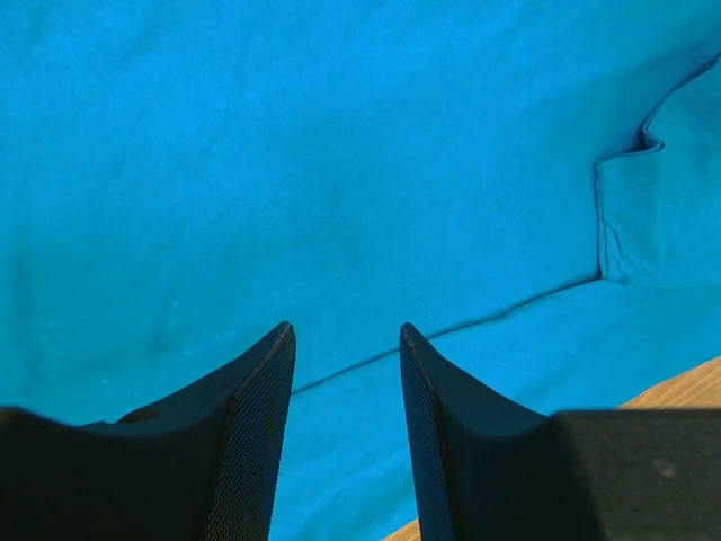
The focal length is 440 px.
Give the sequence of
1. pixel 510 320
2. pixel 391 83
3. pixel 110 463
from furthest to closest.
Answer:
pixel 510 320, pixel 391 83, pixel 110 463

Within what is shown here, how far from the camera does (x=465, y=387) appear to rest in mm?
90

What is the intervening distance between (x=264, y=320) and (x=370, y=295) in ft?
0.187

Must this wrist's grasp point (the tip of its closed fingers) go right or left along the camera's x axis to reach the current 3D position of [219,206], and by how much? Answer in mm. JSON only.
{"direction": "left", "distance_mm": 61}

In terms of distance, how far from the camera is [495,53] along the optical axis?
9.15 inches

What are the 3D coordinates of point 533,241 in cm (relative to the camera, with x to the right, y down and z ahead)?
(10.1, -2.0, 26.2)

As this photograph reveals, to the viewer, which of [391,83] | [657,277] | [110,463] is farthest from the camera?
[657,277]

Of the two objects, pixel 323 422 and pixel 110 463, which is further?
pixel 323 422

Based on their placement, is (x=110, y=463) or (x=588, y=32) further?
(x=588, y=32)

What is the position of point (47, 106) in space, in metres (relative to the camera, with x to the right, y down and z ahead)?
(-0.130, -0.070, 0.179)

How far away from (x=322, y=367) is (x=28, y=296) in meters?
0.139

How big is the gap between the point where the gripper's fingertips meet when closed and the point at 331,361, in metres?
0.094

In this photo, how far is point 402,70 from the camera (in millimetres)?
219

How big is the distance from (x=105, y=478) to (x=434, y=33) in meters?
0.235

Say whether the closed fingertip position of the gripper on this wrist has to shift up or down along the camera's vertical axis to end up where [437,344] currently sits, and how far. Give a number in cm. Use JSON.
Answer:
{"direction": "down", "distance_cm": 2.1}

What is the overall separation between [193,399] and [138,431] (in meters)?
0.023

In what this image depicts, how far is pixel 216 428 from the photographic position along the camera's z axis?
0.225ft

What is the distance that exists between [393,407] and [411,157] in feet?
0.461

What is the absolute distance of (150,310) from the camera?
8.10 inches

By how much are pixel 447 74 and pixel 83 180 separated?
180 millimetres

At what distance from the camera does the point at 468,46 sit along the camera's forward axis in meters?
0.227

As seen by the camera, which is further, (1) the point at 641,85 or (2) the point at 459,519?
(1) the point at 641,85

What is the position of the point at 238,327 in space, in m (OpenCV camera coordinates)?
(-0.062, 0.026, 0.220)

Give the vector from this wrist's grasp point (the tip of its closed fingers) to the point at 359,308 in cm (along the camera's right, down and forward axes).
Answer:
(0.4, -0.1, 8.8)

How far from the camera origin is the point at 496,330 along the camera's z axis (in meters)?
0.266

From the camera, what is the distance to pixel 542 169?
0.835ft

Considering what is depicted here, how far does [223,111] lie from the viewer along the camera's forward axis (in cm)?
19.9
